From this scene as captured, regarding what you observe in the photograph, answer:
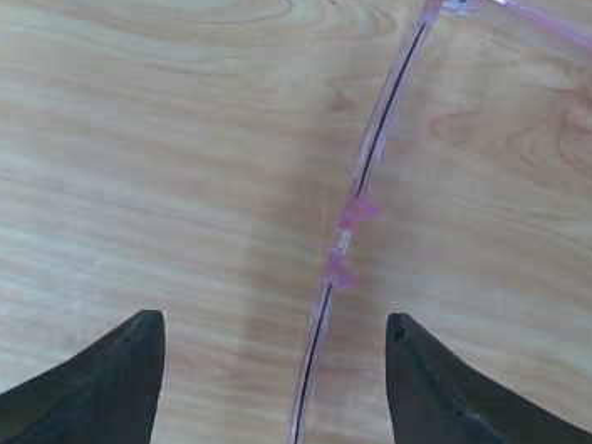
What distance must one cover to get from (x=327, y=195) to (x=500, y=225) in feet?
0.181

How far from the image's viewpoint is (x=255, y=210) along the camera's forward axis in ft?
0.663

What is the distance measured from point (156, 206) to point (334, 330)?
0.067 meters

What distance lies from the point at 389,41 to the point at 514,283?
8.5cm

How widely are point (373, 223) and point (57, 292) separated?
0.100 meters

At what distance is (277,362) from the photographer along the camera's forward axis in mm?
205

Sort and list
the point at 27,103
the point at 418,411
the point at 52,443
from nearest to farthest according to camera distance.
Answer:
the point at 52,443 < the point at 418,411 < the point at 27,103

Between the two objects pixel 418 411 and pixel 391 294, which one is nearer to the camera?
pixel 418 411

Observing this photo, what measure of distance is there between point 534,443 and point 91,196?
0.520ft

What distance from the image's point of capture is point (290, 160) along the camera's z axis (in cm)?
20.1

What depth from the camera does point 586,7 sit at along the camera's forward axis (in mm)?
200

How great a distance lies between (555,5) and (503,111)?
0.117ft

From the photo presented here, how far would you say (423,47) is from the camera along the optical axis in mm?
200

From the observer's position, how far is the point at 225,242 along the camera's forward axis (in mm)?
203

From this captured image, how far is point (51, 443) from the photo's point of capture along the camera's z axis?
0.081 meters

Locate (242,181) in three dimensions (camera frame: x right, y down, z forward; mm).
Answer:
(-16, -12, 201)

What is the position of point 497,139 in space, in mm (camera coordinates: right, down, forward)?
(62, -25, 202)

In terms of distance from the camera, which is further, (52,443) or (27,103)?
(27,103)

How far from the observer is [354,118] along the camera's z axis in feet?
0.659

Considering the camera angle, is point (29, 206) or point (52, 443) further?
point (29, 206)

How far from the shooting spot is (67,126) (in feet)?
0.654

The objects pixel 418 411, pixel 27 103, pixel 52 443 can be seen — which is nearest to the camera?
pixel 52 443

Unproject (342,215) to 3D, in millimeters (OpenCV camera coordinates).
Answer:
(15, -2, 203)
